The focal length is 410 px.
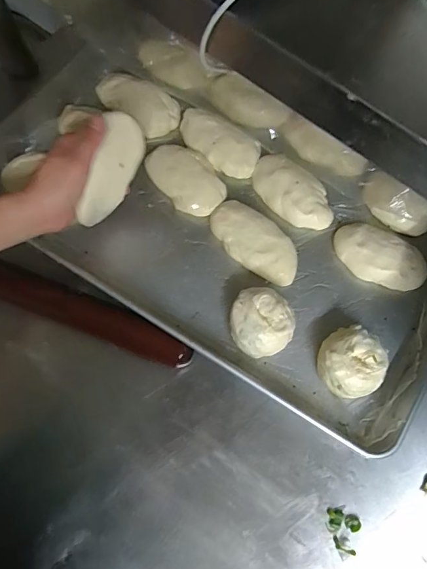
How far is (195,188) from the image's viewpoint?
538mm

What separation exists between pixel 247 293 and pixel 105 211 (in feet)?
0.633

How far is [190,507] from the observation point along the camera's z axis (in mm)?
436

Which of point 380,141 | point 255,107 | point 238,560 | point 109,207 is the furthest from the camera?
point 255,107

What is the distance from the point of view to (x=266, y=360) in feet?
1.592

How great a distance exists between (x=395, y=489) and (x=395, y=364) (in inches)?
5.54

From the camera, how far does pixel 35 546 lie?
1.428ft

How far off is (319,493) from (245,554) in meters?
0.101

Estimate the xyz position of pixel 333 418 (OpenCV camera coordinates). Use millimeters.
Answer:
(138, 154, 456)

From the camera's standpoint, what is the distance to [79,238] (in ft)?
1.783

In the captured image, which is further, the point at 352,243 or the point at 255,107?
the point at 255,107

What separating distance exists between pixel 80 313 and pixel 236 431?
225 millimetres

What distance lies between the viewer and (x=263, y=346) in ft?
1.481

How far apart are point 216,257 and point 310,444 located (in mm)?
253

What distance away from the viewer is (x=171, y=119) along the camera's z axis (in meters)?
0.591

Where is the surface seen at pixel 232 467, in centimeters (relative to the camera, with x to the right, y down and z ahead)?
(2.2, 20.3, 44.7)

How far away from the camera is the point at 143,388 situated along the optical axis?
47.9 centimetres

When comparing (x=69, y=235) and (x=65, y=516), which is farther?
(x=69, y=235)

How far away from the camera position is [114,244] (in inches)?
21.45

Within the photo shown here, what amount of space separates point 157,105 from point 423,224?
391 millimetres

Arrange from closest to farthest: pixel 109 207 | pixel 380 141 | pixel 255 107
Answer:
pixel 380 141
pixel 109 207
pixel 255 107

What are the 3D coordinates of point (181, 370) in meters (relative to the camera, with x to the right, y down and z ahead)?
(-0.036, 0.101, 0.482)

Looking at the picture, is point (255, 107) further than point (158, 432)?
Yes
